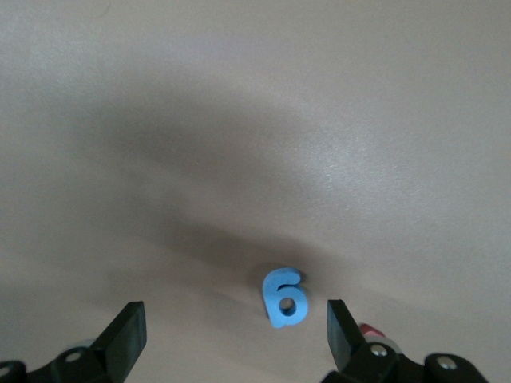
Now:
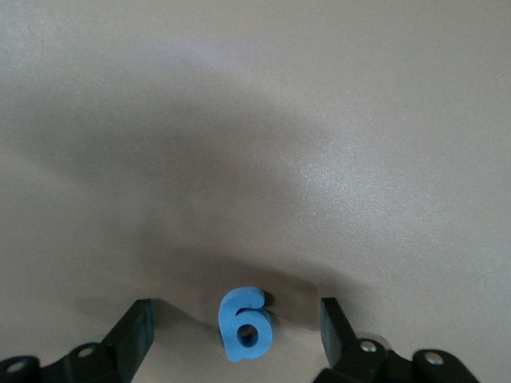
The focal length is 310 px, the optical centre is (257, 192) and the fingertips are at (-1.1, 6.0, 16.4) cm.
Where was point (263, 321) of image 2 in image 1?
[299, 295]
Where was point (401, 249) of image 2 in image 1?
[410, 230]
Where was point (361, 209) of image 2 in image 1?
[375, 199]
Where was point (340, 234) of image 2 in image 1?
[359, 220]
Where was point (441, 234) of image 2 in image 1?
[444, 217]
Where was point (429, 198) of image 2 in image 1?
[432, 187]
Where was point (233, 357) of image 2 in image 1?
[276, 324]
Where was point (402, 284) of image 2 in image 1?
[412, 259]
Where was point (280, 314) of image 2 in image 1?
[313, 289]
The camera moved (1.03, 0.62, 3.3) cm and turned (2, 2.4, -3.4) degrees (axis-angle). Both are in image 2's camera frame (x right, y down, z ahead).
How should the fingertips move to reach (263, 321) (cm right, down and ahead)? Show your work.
Match in image 1: (299, 295)
Lens distortion: small
Corrected for the turn = (299, 295) rotated by (-2, -2.4, 3.4) degrees = (280, 309)
Disparity in x = 280 − 263 = 17 px
Pixels from centre = 280 − 257 = 23 px
Depth = (focal length × move right − pixels from centre × move ahead) ÷ disparity = (310 × 1.03 − 23 × 3.3) ÷ 17 = (319.3 − 75.9) ÷ 17 = 243.4 ÷ 17 = 14.3 cm
Right of the camera = (x − centre x) × depth ÷ focal length = (263 − 257) × 14.3 ÷ 310 = 0.3 cm
Down from the camera = (y − centre y) × depth ÷ focal length = (321 − 192) × 14.3 ÷ 310 = 6.0 cm
From the fingertips = (right, down, depth) − fingertips = (0.3, 6.0, 14.3) − (-1.1, 6.0, 16.4) = (1.4, 0.0, -2.1) cm
Is that point where the fingertips would close? yes
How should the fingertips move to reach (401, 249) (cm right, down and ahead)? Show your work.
Match in image 1: (410, 230)
Lens distortion: small
Corrected for the turn = (410, 230) rotated by (-2, -2.4, 3.4) degrees = (392, 249)
Disparity in x = 392 − 401 = -9 px, too small to triangulate
Depth ≈ 14.8 cm
Right of the camera = (x − centre x) × depth ÷ focal length = (401 − 257) × 14.8 ÷ 310 = 6.9 cm
Down from the camera = (y − centre y) × depth ÷ focal length = (249 − 192) × 14.8 ÷ 310 = 2.7 cm
From the fingertips = (right, down, depth) − fingertips = (6.9, 2.7, 14.8) − (-1.1, 6.0, 16.4) = (8.0, -3.3, -1.6) cm
Is that point where the fingertips would close? no
